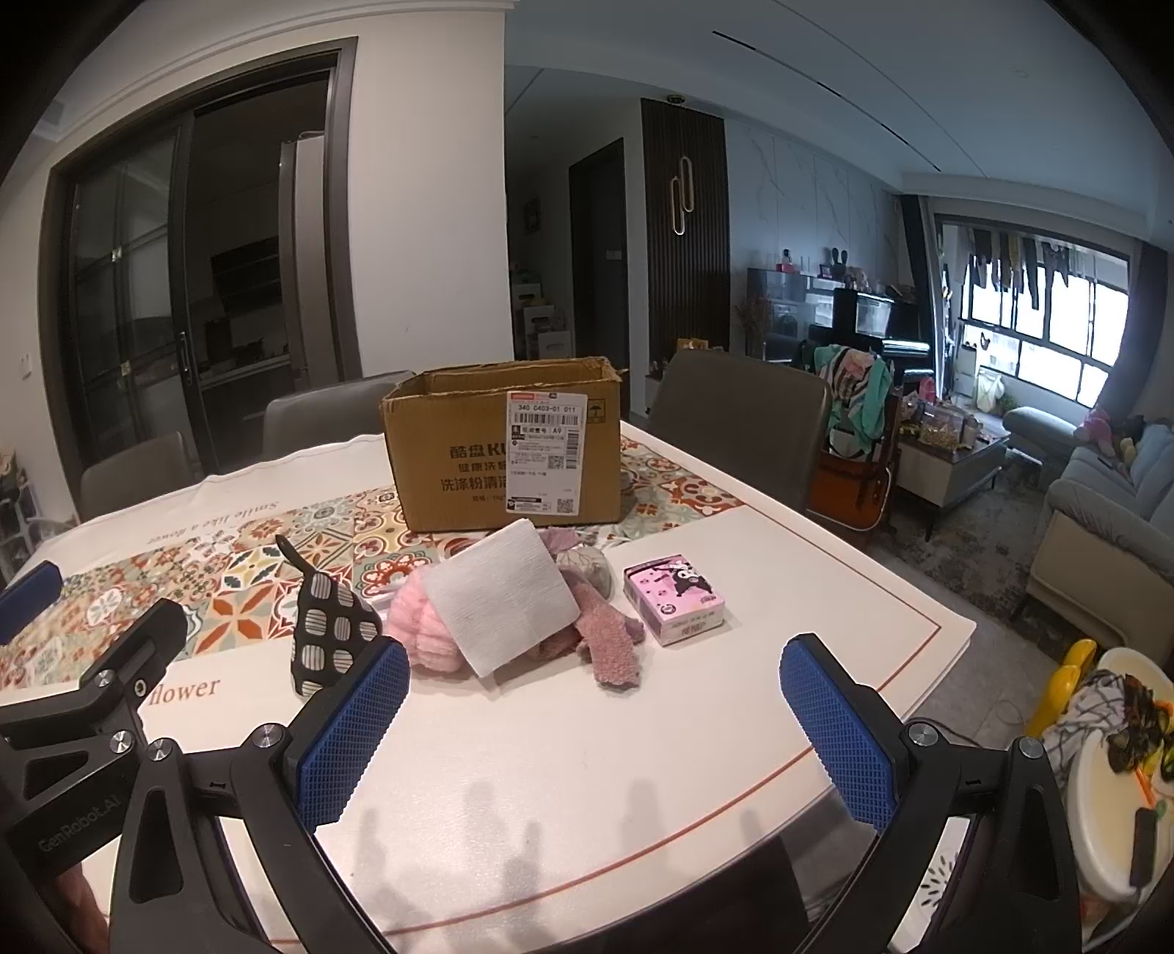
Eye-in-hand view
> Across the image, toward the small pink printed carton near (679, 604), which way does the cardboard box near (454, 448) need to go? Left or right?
right
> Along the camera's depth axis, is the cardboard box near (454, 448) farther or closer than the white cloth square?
farther
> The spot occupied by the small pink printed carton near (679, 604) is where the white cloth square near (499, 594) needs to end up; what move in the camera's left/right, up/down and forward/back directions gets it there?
119 mm right, 14 mm down and 38 mm forward
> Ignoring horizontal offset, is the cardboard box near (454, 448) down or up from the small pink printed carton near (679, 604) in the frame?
up
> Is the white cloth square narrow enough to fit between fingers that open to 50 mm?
no
